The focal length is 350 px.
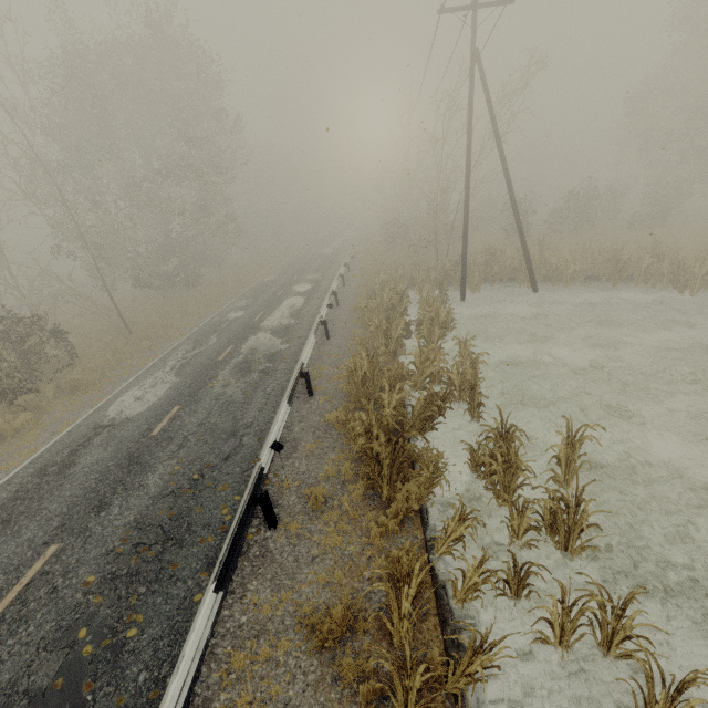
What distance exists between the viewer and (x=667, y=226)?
84.5 feet

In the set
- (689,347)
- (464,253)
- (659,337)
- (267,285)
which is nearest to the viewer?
(689,347)

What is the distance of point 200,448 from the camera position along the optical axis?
9438 millimetres

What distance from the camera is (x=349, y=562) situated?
6180 mm

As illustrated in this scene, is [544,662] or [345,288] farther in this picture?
[345,288]

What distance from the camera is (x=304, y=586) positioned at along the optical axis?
5.84 meters

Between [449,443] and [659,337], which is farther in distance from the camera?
[659,337]

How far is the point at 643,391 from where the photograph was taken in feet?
33.7

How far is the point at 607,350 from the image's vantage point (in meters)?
12.6

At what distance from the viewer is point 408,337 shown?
15430mm

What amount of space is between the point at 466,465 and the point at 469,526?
2.70m

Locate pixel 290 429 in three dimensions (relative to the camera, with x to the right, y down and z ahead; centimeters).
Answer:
(-180, 214, 1001)

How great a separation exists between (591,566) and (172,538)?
769 cm

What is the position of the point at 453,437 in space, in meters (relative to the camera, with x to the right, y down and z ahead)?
(2.70, 2.27, 9.64)

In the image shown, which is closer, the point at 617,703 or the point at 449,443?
the point at 617,703

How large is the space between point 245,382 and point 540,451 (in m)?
9.52

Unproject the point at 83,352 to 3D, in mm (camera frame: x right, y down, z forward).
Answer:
(-14183, -87, 18562)

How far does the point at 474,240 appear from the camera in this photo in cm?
3300

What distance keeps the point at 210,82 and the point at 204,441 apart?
1021 inches

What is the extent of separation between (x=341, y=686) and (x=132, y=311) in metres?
29.2

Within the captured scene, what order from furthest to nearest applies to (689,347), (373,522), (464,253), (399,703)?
1. (464,253)
2. (689,347)
3. (373,522)
4. (399,703)

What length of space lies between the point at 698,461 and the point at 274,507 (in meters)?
9.30
